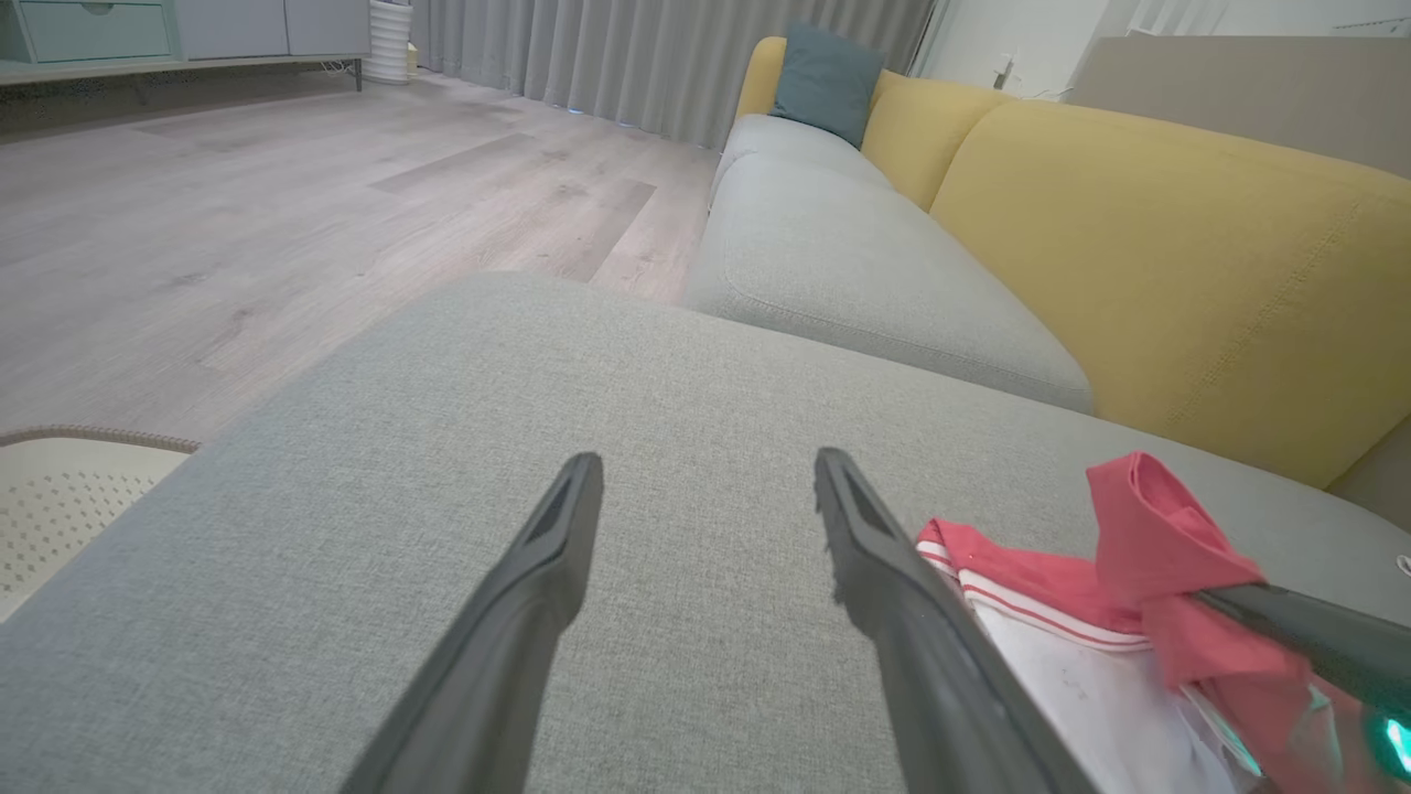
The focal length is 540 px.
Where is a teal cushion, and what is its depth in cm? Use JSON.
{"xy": [830, 64], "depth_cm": 243.3}
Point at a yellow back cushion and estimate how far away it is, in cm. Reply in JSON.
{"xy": [1203, 249], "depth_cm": 66.7}
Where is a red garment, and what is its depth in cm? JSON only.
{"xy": [1169, 555], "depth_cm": 19.0}
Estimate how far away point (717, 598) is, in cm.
24.7
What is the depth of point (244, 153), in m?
1.545
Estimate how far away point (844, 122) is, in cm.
248.6
